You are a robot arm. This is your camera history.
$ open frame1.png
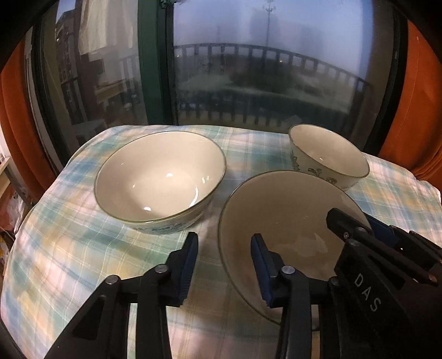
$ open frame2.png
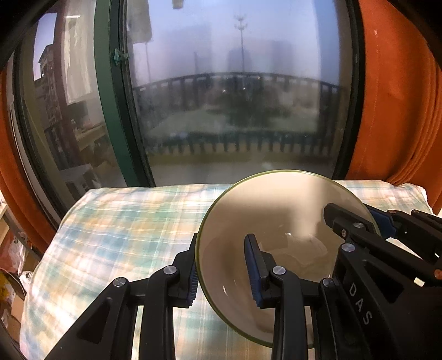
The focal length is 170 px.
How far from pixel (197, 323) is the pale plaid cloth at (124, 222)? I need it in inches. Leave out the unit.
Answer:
9.7
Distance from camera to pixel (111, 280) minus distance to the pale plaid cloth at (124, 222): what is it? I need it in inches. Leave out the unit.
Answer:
-4.0
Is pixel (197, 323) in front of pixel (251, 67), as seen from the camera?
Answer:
yes
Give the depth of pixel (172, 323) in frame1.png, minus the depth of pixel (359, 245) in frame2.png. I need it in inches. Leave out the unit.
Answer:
1.8
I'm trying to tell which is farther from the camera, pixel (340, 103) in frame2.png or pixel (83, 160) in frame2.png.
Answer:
pixel (83, 160) in frame2.png
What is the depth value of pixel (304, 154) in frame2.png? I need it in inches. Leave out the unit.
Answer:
21.0
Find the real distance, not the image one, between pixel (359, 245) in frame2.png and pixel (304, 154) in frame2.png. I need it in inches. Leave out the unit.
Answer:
21.4
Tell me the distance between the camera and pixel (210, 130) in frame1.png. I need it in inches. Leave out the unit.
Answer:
12.9
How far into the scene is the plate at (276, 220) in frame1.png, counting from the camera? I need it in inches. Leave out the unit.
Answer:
5.9
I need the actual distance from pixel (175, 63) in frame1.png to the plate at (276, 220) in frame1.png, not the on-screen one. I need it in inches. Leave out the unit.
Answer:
20.8
